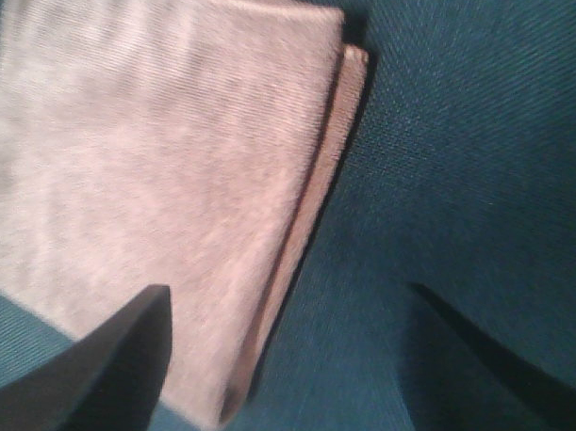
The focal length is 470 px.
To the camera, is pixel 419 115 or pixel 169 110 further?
pixel 169 110

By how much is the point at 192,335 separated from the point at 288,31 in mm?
128

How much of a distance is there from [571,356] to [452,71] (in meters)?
0.103

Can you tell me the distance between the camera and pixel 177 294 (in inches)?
8.03

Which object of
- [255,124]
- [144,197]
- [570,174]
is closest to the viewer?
[570,174]

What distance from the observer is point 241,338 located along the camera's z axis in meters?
0.193

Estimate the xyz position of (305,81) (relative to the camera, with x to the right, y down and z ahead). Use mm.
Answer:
(7, -50, 173)

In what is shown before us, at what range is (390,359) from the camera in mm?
182

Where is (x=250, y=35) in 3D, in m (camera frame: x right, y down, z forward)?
(-0.015, -0.071, 0.183)

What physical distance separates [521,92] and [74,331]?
0.216m

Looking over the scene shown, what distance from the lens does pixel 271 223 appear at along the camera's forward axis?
0.609 ft

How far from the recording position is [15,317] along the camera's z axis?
0.257m

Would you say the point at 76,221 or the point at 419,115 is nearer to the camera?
the point at 419,115

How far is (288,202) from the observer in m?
0.182

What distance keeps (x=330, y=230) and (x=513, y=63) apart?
86 millimetres

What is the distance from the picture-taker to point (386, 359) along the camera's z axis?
18.2 centimetres

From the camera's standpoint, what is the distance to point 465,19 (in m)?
0.161

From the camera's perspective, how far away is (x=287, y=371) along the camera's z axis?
19.8 cm

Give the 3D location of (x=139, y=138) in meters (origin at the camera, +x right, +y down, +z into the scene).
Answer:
(-0.066, -0.034, 0.207)

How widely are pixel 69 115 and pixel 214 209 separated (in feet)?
0.289

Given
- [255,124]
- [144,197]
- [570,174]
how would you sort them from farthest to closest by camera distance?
[144,197] > [255,124] > [570,174]

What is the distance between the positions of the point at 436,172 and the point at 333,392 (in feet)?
0.314
